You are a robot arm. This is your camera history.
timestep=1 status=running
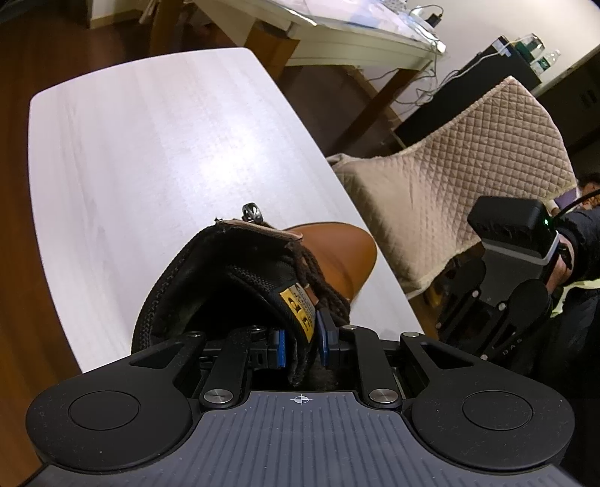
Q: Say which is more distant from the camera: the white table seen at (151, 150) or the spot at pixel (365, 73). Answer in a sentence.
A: I think the spot at pixel (365, 73).
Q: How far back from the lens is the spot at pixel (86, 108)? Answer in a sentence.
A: That's 27 cm.
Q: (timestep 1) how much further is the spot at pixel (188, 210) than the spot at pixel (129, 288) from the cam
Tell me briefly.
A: Just about 6 cm.
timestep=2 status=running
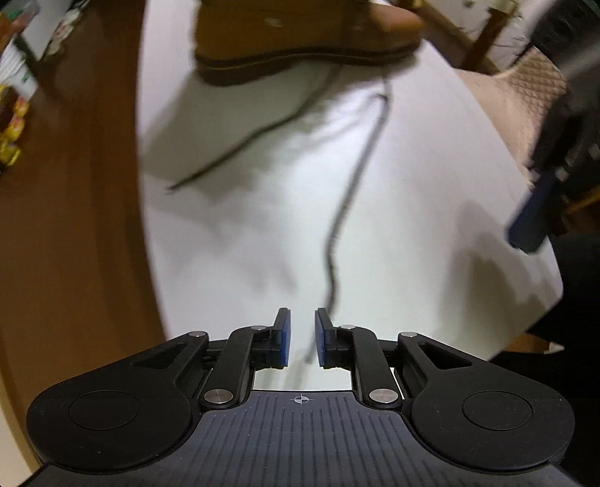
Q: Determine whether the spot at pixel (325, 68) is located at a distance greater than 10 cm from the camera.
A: yes
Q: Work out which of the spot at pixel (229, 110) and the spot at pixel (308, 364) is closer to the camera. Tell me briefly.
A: Closer: the spot at pixel (308, 364)
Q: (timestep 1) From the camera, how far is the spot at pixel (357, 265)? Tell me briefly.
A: 30 cm.
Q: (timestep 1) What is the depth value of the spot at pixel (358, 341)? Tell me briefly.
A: 9 cm from the camera.
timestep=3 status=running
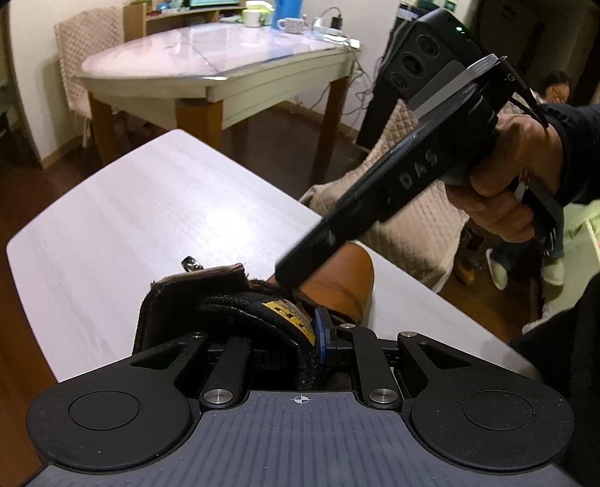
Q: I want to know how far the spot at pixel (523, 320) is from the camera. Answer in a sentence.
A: I'd estimate 121 cm.
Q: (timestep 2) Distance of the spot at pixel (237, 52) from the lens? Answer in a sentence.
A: I'd say 22 cm.
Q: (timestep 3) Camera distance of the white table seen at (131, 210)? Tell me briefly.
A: Close to 36 cm.
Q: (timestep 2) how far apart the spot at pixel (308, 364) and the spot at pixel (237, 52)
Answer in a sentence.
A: It's about 28 cm.
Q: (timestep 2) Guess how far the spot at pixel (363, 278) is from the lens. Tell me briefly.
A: 21 cm from the camera.
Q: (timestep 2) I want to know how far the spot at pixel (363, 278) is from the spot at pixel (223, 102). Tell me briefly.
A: Roughly 21 cm.
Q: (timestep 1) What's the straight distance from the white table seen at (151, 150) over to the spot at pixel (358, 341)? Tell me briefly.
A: 33 cm
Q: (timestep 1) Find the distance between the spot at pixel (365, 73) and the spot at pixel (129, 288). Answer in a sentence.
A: That's roughly 206 cm.
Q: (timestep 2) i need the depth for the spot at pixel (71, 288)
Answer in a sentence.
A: The spot at pixel (71, 288) sits about 80 cm away.
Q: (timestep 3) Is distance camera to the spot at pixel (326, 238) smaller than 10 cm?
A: no
